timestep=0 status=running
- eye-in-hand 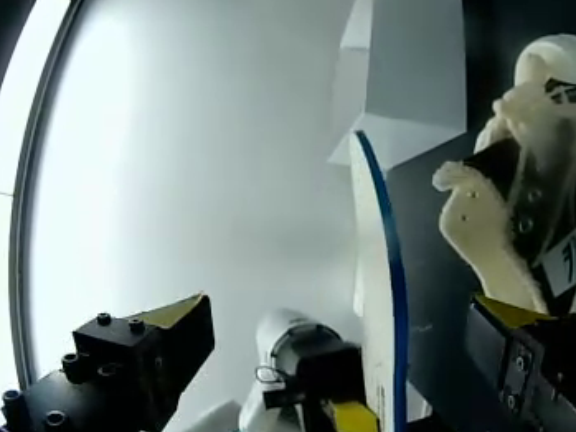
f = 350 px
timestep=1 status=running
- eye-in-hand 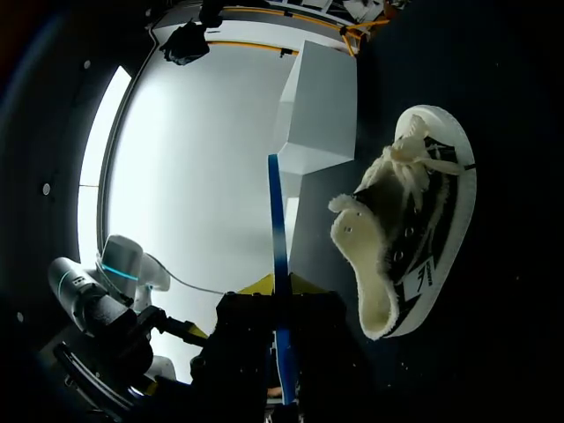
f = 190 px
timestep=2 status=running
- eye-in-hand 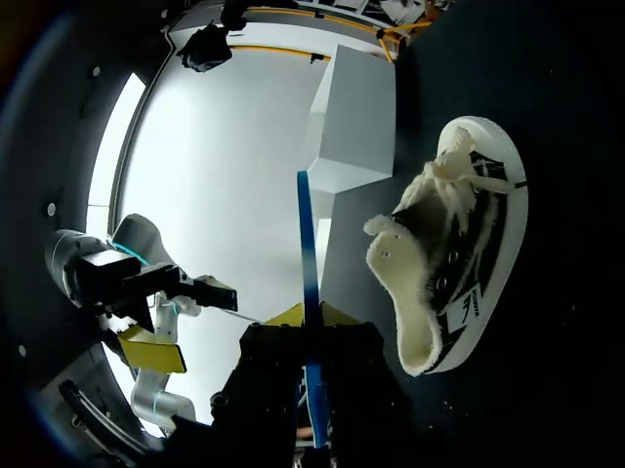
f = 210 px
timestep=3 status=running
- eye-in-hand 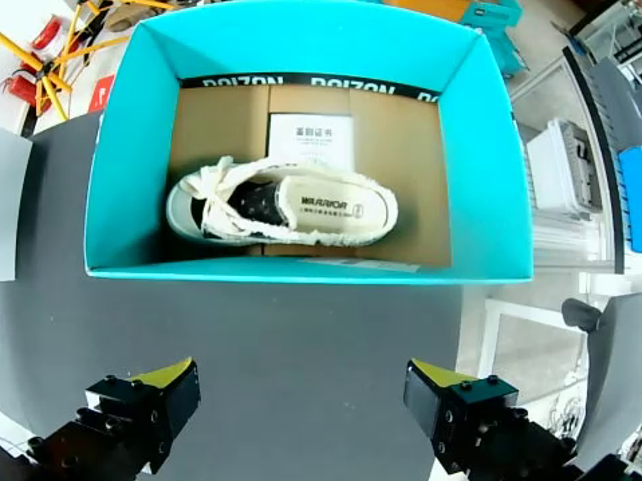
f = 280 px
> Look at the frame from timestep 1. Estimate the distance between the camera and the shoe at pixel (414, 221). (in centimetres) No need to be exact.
11
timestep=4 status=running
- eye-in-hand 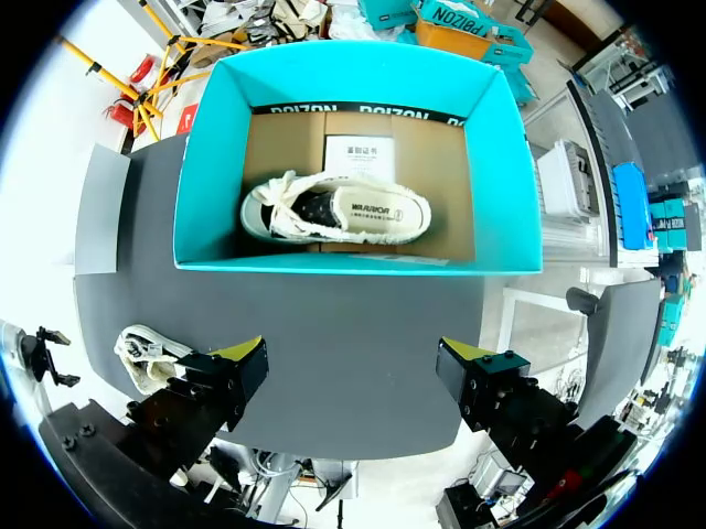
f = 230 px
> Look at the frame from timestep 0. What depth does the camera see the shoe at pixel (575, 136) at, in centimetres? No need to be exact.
15
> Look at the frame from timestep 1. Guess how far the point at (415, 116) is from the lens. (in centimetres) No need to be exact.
11
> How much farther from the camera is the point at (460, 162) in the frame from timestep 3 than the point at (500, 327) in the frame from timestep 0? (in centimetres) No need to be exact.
25
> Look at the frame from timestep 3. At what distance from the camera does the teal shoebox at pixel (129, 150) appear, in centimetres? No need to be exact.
24
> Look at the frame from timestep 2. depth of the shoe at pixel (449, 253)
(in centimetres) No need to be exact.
11
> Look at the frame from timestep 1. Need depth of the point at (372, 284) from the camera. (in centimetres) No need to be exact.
17
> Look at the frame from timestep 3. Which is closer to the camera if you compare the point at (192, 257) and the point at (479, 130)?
point at (479, 130)
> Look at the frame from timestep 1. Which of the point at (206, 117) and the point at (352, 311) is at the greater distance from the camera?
point at (206, 117)
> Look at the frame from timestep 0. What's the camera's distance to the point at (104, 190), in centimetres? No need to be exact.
167
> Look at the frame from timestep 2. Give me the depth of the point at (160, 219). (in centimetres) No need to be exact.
140
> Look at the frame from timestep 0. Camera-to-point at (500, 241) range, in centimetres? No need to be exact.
16
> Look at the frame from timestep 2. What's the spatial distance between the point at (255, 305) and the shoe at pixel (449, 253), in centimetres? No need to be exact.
170
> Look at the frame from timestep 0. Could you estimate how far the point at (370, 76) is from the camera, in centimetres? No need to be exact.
39
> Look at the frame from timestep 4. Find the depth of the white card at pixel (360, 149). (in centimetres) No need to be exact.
35
